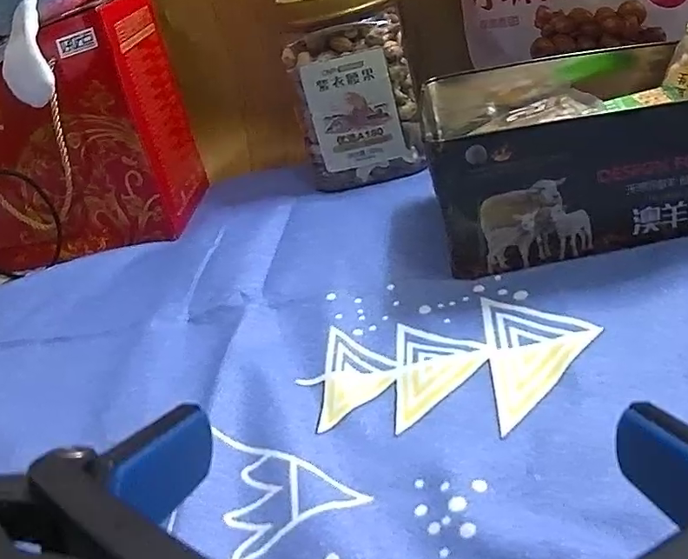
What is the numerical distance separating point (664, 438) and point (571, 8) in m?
0.408

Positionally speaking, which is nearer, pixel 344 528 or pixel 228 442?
pixel 344 528

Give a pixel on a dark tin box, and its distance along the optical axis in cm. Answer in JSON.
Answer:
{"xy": [607, 193], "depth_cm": 31.6}

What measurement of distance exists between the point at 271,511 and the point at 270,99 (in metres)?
0.406

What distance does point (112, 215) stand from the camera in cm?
49.9

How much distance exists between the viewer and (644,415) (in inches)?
4.90

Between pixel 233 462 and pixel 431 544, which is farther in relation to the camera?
pixel 233 462

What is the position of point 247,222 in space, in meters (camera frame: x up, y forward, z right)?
(0.041, 0.477, -0.072)

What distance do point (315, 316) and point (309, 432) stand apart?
0.086m

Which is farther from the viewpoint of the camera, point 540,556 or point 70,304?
point 70,304

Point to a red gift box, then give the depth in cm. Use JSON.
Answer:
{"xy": [58, 141], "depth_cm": 44.8}

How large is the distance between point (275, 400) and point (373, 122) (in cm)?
24.9

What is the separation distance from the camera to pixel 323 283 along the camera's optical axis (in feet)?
1.245

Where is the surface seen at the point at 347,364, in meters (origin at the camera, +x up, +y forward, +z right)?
(-0.042, 0.320, 0.001)

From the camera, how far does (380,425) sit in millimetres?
282

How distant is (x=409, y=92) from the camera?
476mm

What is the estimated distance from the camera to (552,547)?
0.206 m

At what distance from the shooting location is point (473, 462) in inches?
9.81

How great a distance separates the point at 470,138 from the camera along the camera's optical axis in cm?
31.0
